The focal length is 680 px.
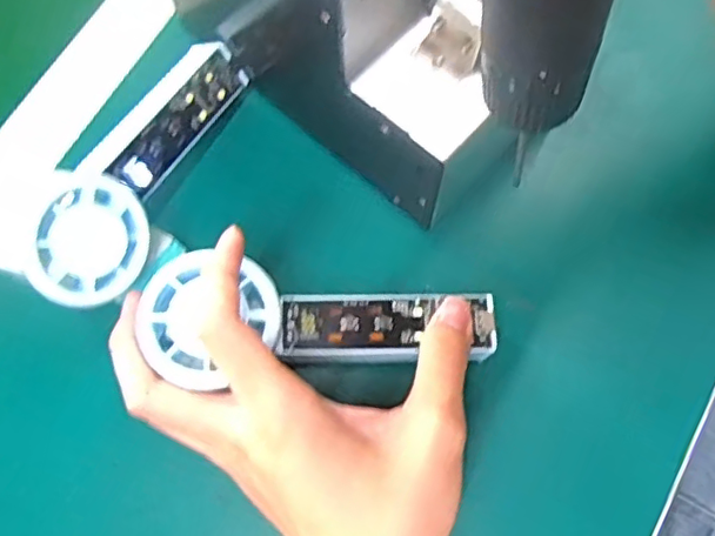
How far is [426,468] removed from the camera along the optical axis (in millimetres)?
254

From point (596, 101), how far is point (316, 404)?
226 millimetres

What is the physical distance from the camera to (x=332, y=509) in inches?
9.79

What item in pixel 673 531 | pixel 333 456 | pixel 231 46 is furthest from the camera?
pixel 673 531

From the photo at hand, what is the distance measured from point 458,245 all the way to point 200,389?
0.494ft

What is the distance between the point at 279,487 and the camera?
255mm

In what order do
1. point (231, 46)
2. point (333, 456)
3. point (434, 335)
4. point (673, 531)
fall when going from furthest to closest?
point (673, 531) → point (231, 46) → point (434, 335) → point (333, 456)

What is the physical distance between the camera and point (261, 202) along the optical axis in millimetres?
367

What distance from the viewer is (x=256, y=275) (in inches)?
11.24

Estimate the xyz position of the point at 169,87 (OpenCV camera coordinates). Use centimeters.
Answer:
(-9.4, -9.0, 33.9)

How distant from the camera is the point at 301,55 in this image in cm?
36.1

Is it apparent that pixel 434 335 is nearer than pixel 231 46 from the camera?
Yes

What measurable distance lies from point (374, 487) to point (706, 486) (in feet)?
1.070

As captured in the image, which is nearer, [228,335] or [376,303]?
[228,335]

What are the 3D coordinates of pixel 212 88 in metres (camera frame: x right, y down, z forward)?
(-0.075, -0.093, 0.351)

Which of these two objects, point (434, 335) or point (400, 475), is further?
point (434, 335)

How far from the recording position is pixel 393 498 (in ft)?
0.825

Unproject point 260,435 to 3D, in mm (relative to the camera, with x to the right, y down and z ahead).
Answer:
(-36, 63, 254)

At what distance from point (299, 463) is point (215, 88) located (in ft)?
0.660

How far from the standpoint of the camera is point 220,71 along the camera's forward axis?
1.150 feet

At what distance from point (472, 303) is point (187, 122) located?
0.167m

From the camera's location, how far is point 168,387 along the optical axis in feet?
0.883

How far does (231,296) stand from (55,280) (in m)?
0.085
